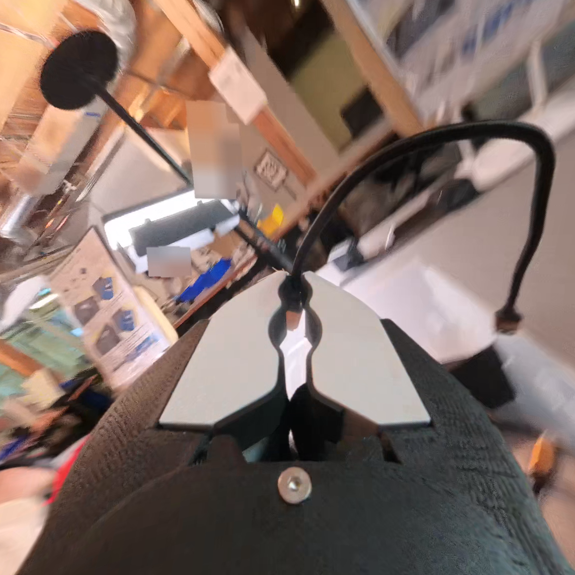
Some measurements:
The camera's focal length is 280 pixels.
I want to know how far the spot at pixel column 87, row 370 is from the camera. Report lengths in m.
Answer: roughly 4.84 metres
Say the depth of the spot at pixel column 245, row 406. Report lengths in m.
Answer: roughly 0.07 metres
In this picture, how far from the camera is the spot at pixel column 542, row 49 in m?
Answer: roughly 2.85 metres
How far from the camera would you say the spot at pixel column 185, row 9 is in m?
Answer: roughly 2.23 metres
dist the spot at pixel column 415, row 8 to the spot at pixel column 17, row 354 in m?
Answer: roughly 5.73 metres
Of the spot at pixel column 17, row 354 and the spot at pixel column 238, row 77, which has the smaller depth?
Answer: the spot at pixel column 238, row 77
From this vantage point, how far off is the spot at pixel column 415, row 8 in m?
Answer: roughly 0.49 metres
